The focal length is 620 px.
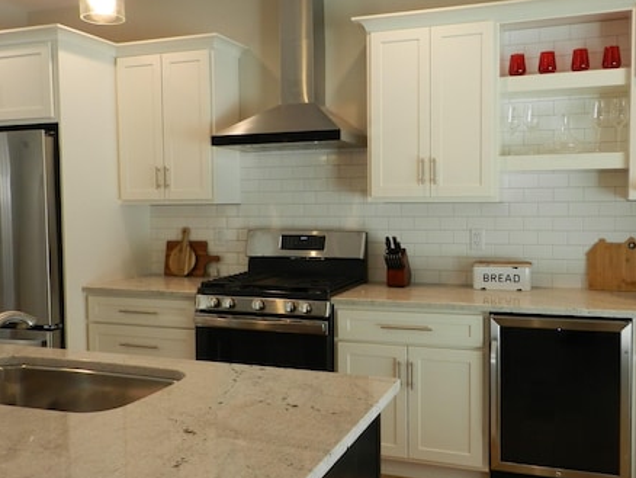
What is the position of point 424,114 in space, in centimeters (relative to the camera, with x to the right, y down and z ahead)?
(56, -65, 324)

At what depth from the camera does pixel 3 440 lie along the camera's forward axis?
1330 mm

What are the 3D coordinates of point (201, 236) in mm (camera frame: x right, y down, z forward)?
(-773, -20, 4183)

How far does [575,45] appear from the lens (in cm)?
321

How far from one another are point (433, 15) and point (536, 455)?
221cm

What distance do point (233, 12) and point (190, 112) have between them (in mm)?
751

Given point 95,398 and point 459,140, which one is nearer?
point 95,398

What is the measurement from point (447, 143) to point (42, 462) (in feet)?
8.19

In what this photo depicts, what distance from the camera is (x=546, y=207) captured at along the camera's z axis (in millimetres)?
3341

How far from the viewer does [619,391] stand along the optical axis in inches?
106

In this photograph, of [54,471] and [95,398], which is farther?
[95,398]

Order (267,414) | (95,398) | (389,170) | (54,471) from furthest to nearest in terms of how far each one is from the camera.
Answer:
(389,170) > (95,398) > (267,414) > (54,471)

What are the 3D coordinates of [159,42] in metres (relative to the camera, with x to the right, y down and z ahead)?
(-0.96, -1.18, 3.81)

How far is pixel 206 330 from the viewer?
3.39 metres

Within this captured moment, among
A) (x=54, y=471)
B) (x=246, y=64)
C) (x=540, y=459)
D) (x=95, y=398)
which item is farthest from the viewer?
(x=246, y=64)

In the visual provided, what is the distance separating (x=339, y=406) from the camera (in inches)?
59.1

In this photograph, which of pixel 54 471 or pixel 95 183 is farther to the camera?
pixel 95 183

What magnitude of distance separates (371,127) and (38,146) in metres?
1.82

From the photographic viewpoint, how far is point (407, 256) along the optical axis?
11.9ft

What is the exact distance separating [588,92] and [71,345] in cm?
316

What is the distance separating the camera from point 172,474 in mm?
1145

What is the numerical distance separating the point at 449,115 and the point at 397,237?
0.82 metres

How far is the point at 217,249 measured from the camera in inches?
163
